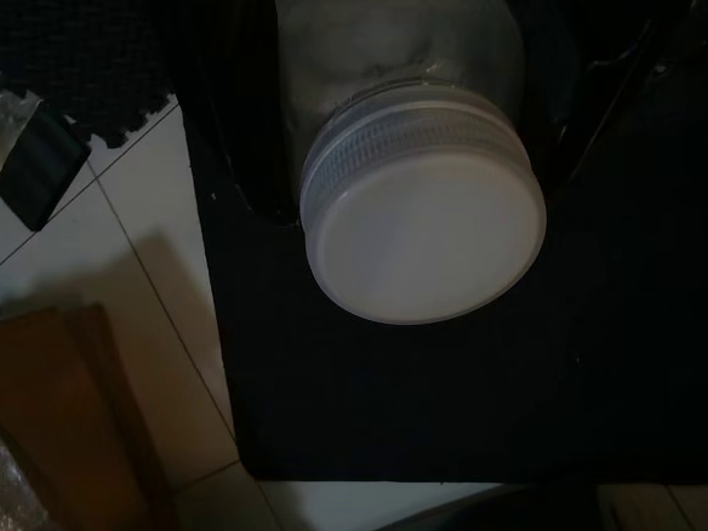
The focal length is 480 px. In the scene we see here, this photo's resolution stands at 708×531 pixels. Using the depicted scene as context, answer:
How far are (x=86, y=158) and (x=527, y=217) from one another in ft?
3.396

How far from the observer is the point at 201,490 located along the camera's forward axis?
0.890m

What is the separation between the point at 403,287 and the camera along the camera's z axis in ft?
0.243

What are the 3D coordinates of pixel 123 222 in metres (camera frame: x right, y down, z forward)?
(-0.440, -0.081, 0.911)

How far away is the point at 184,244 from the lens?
2.854 ft

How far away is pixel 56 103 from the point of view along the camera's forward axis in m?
0.814

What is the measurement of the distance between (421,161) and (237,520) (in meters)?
0.973

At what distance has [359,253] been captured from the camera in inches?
2.73

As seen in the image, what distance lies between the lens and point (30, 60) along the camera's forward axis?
0.751 m

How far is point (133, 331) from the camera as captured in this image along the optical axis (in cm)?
91.9

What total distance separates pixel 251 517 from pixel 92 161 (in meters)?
0.735

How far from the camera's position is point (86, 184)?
93.2cm

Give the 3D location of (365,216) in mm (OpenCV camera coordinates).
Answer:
(2, -6, 64)

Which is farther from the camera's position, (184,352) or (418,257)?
(184,352)

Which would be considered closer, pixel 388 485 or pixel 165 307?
pixel 388 485

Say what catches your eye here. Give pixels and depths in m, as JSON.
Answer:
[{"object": "white screw lid", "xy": [426, 224], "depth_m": 0.066}]

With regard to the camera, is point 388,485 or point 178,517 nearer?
point 388,485

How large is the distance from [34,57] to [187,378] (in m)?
0.582
